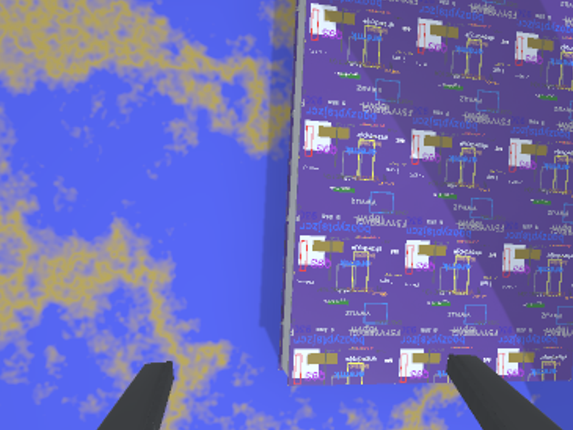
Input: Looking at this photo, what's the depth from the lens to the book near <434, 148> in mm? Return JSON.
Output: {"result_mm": 223}
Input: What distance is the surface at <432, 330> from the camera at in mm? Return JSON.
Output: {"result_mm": 222}
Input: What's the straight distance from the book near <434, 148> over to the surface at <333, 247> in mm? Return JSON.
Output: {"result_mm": 73}
